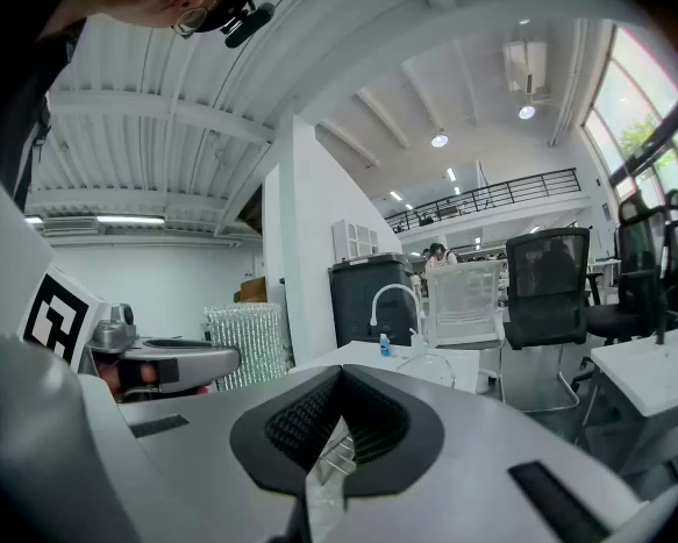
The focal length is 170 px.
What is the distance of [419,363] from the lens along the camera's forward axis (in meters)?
0.672

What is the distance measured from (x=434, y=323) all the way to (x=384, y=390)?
1129 mm

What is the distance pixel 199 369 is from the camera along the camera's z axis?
0.121 m

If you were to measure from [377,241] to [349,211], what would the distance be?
77.4 centimetres

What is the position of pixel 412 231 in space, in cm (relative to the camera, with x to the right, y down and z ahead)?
(266.8, -145.9, 604.9)

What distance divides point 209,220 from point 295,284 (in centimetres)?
326.0

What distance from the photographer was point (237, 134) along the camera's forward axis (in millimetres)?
1284

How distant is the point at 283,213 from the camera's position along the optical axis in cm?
121.5

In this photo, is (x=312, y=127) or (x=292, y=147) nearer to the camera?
(x=292, y=147)

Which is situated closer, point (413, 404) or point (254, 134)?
point (413, 404)

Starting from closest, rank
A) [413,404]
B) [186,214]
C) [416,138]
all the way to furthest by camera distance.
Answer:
[413,404] → [186,214] → [416,138]

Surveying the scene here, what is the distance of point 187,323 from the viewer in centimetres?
289.6

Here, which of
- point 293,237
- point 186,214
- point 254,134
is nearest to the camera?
point 293,237

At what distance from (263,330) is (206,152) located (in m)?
2.506

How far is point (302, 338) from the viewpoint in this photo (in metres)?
1.065

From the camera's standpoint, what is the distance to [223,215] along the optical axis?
272.4 cm

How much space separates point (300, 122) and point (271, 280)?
1520mm

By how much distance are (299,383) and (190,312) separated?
14.118 ft

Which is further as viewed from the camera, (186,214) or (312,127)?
(186,214)

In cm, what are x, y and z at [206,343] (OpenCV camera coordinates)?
(-14.8, 7.9, 16.1)

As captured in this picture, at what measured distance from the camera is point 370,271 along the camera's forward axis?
115.4 cm

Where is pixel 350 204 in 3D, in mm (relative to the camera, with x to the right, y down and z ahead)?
(214, -1276, 3197)

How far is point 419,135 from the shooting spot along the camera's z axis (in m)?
4.777
